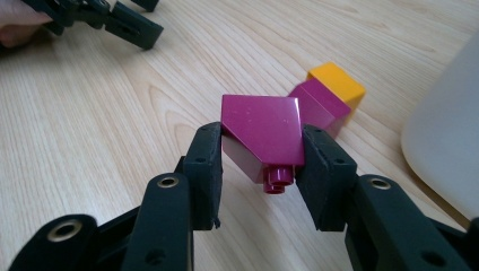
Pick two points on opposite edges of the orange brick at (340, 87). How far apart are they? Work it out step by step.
Physical span ≈ 3.4 cm
Edges: (321, 65), (356, 106)
Span in pixels = sqrt((356 - 321)^2 + (106 - 65)^2) = 54 px
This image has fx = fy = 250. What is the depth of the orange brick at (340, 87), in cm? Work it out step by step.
Depth = focal length * physical span / span in pixels = 250 * 3.4 / 54 = 15.7 cm
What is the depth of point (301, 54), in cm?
21.3
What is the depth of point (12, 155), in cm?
15.4
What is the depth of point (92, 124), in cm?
16.8
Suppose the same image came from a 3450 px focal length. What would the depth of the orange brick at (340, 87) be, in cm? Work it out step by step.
Depth = focal length * physical span / span in pixels = 3450 * 3.4 / 54 = 217.2 cm
